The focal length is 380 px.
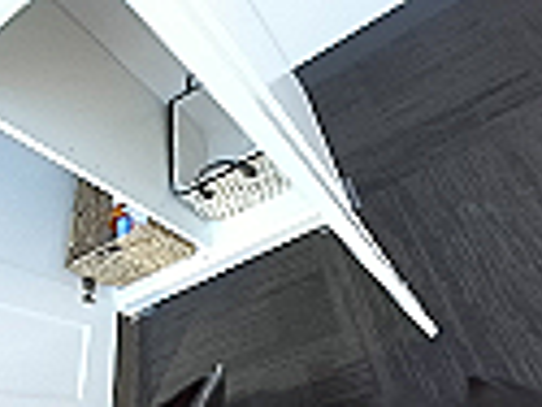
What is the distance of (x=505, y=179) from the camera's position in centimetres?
87.6

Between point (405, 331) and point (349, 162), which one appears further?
point (349, 162)

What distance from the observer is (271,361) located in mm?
943

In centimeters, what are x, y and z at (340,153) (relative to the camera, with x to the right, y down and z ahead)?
(21.0, -15.0, 113.5)

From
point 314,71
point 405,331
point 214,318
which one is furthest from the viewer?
point 314,71

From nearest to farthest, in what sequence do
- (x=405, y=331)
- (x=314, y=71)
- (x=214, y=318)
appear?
(x=405, y=331), (x=214, y=318), (x=314, y=71)

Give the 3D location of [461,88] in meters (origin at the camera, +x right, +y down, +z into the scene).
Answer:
(0.535, -0.322, 1.047)

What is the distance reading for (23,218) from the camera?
41.22 inches

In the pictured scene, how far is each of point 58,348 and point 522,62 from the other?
1.428 m

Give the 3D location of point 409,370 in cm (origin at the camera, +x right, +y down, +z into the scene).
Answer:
(29.4, 35.4, 78.9)

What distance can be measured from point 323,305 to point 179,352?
447 millimetres

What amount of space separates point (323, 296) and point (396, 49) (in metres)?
0.837

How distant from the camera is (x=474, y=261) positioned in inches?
32.48

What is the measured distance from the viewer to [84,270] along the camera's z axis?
3.637 ft

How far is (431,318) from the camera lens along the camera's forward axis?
0.811 m

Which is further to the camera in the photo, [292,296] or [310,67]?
[310,67]

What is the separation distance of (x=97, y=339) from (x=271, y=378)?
1.708ft

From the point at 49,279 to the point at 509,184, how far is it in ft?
3.898

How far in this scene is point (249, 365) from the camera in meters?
0.965

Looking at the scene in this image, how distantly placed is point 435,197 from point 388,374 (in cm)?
43.8

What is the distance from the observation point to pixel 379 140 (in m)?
1.095

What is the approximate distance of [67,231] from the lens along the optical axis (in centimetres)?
115.2
